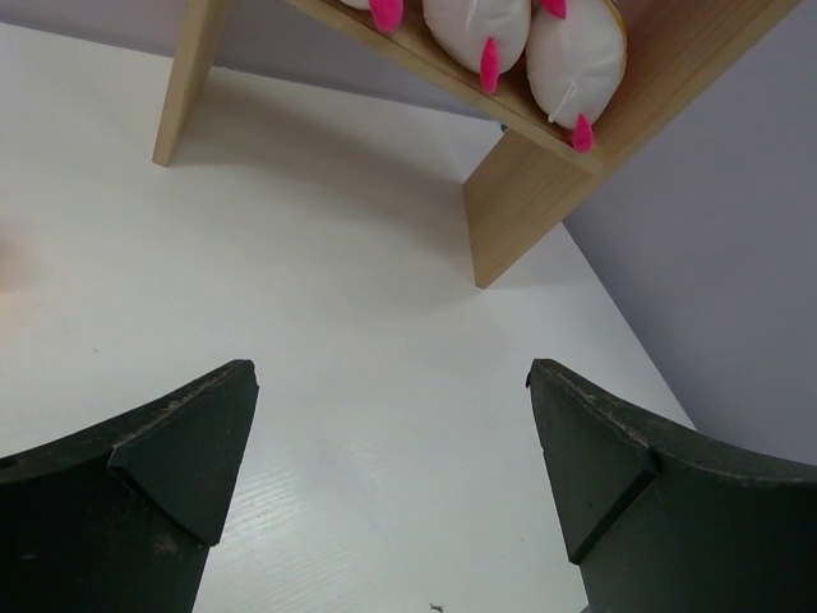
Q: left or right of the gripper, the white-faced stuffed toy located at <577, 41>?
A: Right, that's it.
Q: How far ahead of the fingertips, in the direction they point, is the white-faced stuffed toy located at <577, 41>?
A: 33.4 cm more.
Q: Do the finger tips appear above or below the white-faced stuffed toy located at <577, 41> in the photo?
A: In the photo, the finger tips are below the white-faced stuffed toy located at <577, 41>.
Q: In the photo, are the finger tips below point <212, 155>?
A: Yes.
